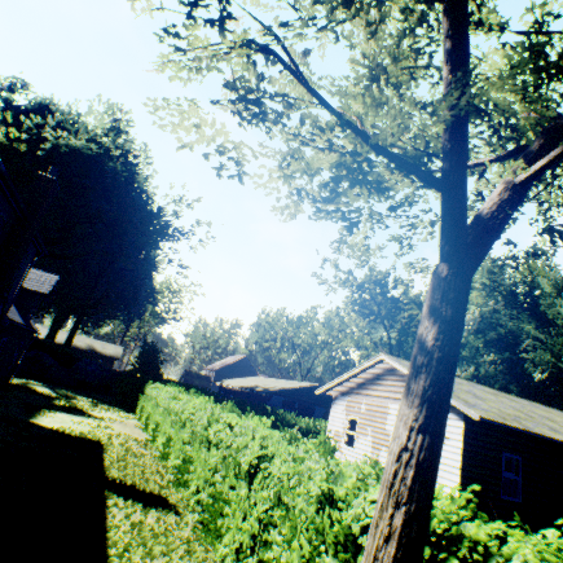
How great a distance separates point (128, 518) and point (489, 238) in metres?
9.13

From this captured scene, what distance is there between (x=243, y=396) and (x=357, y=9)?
167 ft

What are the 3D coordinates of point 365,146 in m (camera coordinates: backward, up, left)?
(-5.27, 1.79, -1.12)

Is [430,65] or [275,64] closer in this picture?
[275,64]

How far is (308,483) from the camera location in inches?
273

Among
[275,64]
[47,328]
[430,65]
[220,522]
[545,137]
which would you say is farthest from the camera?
[47,328]

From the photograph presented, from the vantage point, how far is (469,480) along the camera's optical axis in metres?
15.9

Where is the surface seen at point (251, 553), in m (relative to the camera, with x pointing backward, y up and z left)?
(-9.27, -5.54, 0.59)

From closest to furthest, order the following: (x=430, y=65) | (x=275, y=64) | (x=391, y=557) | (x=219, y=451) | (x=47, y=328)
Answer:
(x=391, y=557) → (x=275, y=64) → (x=430, y=65) → (x=219, y=451) → (x=47, y=328)

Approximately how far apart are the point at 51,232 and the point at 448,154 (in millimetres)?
60478

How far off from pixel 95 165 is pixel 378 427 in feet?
137

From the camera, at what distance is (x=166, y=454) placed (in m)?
16.0

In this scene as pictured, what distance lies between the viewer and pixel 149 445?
18516mm

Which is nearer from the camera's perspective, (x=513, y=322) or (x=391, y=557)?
(x=391, y=557)

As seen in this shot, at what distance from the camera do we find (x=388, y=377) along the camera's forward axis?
69.7ft

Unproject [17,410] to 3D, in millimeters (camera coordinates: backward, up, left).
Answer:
(-18404, -5294, 11024)

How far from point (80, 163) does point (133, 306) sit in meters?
31.1

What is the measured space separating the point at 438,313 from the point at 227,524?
6.50 metres

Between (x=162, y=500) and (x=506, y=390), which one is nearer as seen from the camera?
(x=162, y=500)

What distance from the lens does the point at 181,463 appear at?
12890 millimetres

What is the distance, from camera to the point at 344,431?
23386mm

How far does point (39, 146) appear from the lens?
46.0m

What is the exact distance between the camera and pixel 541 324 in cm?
6548
